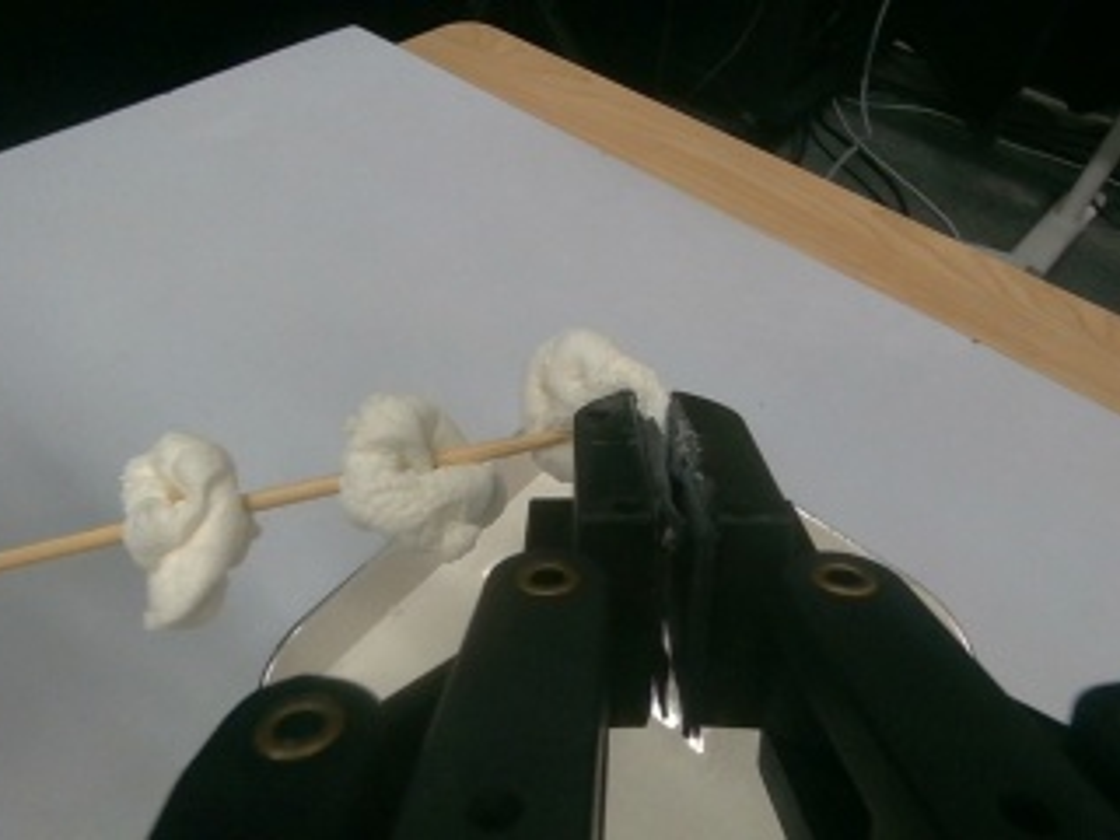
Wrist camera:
Prompt: Report the longest visible dimension of the marshmallow at (187, 519). Tell me briefly.
Response: Somewhere around 2.4 centimeters.

Prompt: Find the depth of the marshmallow at (187, 519). Tell me briefly.
Response: About 9.7 centimeters.

